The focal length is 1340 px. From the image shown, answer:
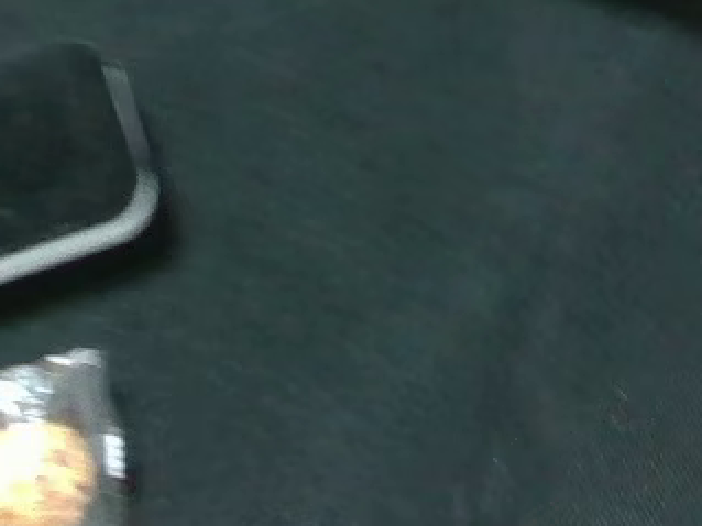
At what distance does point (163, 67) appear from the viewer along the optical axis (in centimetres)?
40.3

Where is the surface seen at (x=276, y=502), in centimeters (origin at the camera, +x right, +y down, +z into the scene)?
(-2.2, 6.9, 38.9)

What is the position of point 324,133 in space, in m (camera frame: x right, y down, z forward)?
(-0.008, -0.040, 0.411)

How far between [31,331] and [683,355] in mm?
199

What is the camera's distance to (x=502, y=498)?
40.5 cm

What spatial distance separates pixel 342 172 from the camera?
0.411m

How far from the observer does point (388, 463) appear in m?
0.398

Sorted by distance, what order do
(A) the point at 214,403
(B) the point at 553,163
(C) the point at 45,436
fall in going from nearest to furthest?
1. (C) the point at 45,436
2. (A) the point at 214,403
3. (B) the point at 553,163

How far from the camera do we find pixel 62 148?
1.184ft

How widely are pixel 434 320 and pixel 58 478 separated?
0.123m

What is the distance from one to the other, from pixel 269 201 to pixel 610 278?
0.360 ft

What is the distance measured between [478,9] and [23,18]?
0.144m

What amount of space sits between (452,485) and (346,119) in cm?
11.4

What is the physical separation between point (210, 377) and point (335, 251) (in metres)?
0.054

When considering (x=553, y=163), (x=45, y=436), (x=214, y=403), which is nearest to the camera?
(x=45, y=436)

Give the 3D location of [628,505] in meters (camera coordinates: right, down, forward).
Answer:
(0.082, 0.072, 0.414)

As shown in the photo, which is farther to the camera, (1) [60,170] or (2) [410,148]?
(2) [410,148]

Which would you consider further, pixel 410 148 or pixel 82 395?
pixel 410 148

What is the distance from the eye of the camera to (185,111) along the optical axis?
0.402 m

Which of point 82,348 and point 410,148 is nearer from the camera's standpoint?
point 82,348

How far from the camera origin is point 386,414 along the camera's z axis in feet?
1.315

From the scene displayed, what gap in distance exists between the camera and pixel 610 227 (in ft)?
1.408

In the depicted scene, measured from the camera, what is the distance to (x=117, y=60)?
39.9cm
